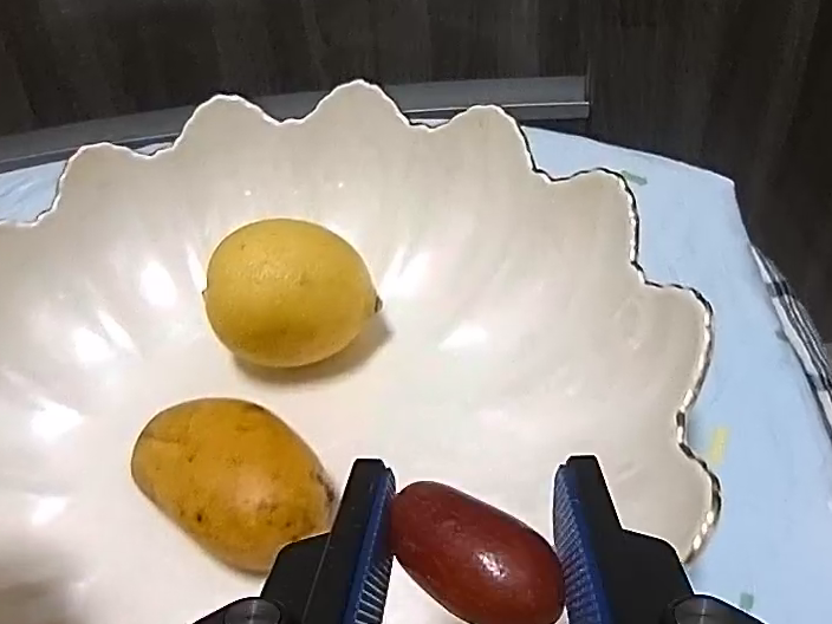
[request] Which one's further back, the dark red oval fruit at (478,557) or the yellow lemon at (292,293)?
[reply] the yellow lemon
[request] Tell me if the yellow lemon at (292,293) would slide into a 9 cm opening without touching the sides. Answer yes or no.
[reply] yes
[request] Compare the white scalloped bowl at (50,303) with the yellow mango at (233,482): which one is closer to the camera?
[reply] the yellow mango
